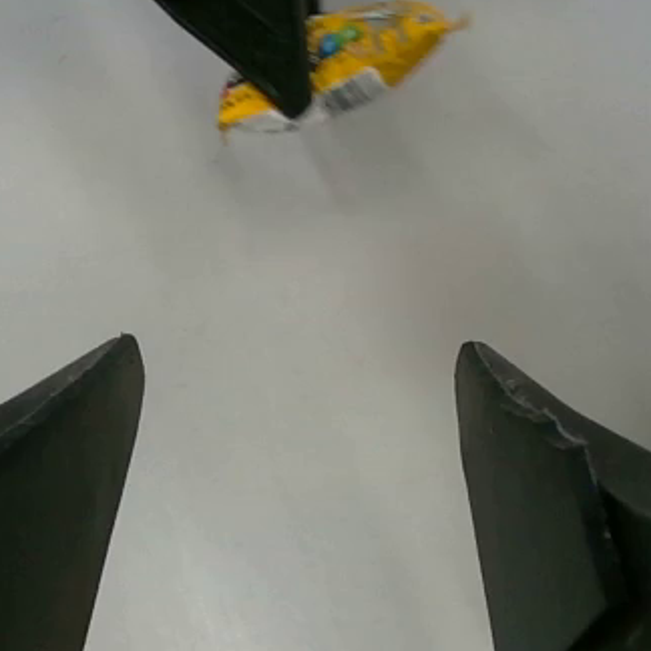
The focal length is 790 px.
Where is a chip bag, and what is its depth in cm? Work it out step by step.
Position in the image: (364, 49)
Opposite edges: (320, 14), (355, 108)
Apparent size = sqrt((355 - 320)**2 + (108 - 14)**2) = 100 px
Physical size ~ 4.4 cm
Depth = focal length * physical size / apparent size = 790 * 4.4 / 100 = 34.8 cm
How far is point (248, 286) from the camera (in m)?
0.48
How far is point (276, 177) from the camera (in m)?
0.50
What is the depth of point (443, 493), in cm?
42.5
